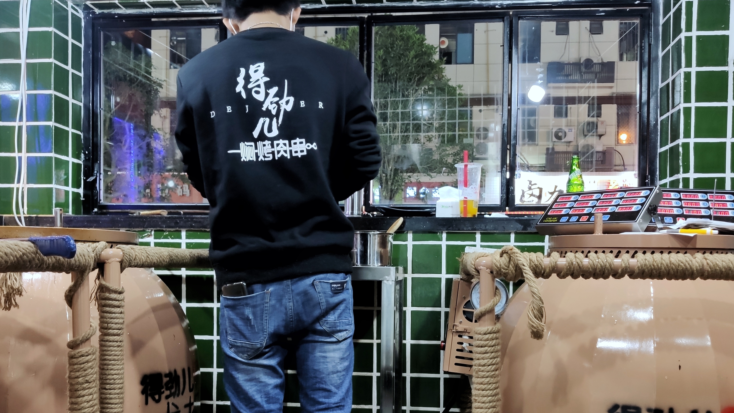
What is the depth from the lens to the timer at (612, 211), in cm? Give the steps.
Edge pixels: (541, 215), (656, 206)
Physical span across the view: about 26.4 cm
Span in the image = sqrt((656 - 541)^2 + (215 - 206)^2) = 115 px
Focal length: about 670 px
Distance from the camera = focal length * physical span / span in the image = 670 * 26.4 / 115 = 153.8 cm
